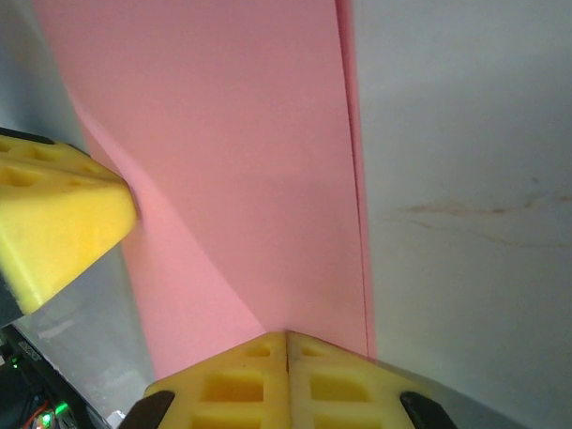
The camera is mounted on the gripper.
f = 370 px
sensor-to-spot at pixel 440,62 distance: 0.05 m
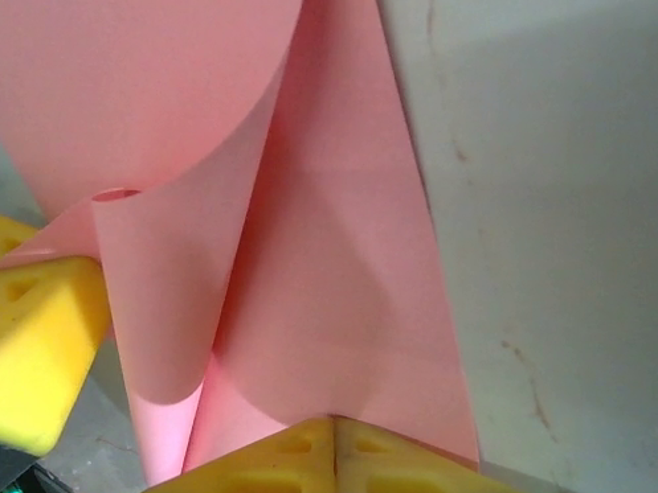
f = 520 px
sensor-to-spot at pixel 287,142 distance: 0.07 m
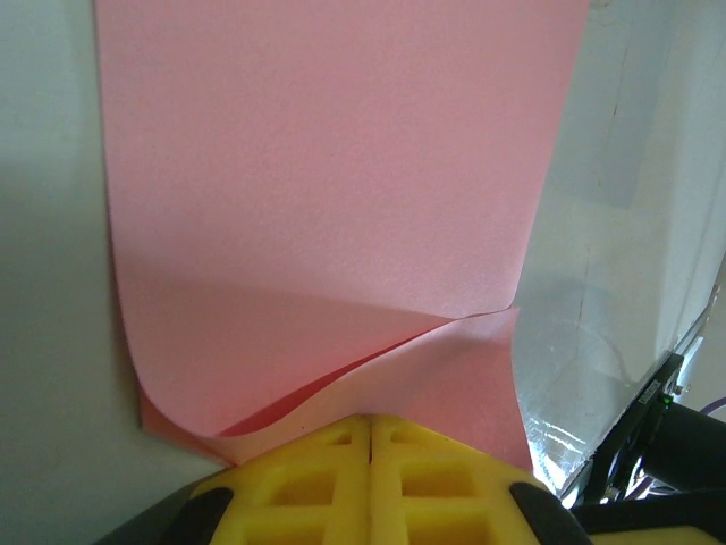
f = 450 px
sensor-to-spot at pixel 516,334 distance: 0.14 m
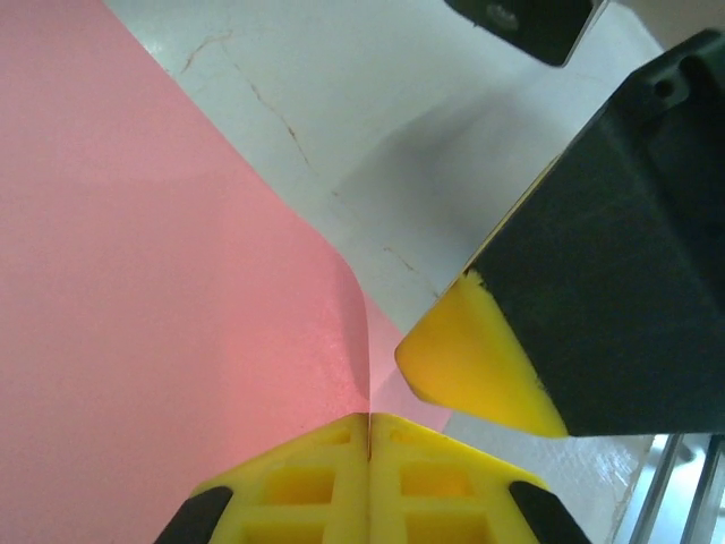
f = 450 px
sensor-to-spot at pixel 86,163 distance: 0.11 m
